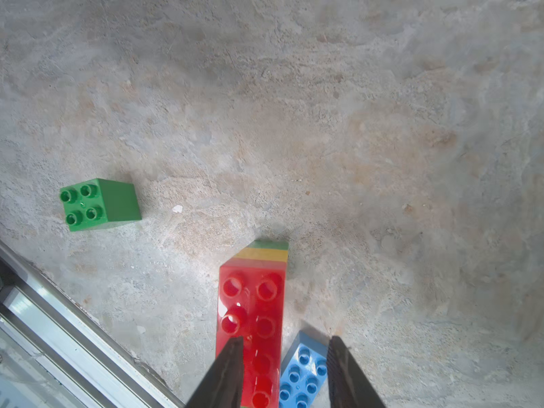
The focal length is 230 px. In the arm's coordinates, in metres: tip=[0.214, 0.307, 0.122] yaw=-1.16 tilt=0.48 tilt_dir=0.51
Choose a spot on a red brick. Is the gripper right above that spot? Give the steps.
Red brick: pixel (251, 318)
Going straight down, the gripper lands at: (292, 278)
Gap right in the image ≈ -0.019 m
Gap up in the image ≈ 0.002 m
Image right, in the arm's axes = (cos(yaw), sin(yaw)) = (cos(-1.16), sin(-1.16)) = (0.399, -0.917)
Image up, in the arm's axes = (-sin(yaw), cos(yaw)) = (0.917, 0.399)
Move = gap right · image right + gap up · image up = -0.019 · (0.399, -0.917) + 0.002 · (0.917, 0.399) = (-0.006, 0.018) m
Target = tip + move = (0.214, 0.307) + (-0.006, 0.018) = (0.208, 0.325) m
Distance to move = √((-0.006)² + 0.018²) = 0.019 m
Lined up (within 0.02 m)? 0.019 < 0.02, so yes
